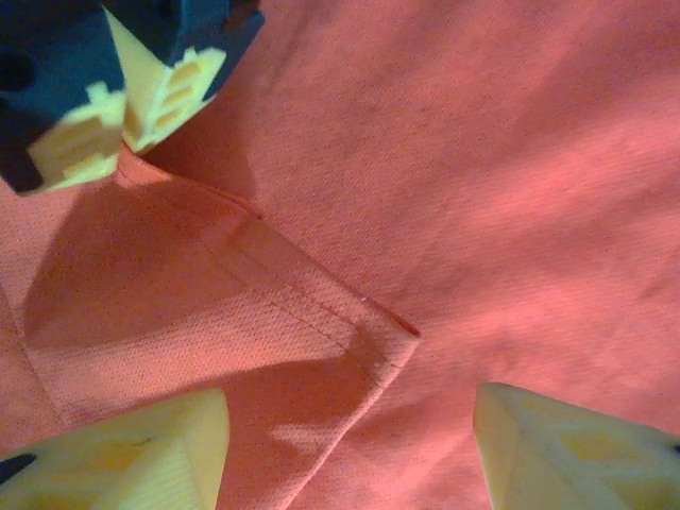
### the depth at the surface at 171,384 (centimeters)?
~12.6 cm

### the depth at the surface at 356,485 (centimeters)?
~14.1 cm

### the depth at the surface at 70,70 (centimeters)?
~6.3 cm

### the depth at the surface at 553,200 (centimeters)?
~13.2 cm

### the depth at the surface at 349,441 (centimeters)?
~14.1 cm

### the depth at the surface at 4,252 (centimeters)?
~14.1 cm

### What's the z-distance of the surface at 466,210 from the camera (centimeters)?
~13.4 cm

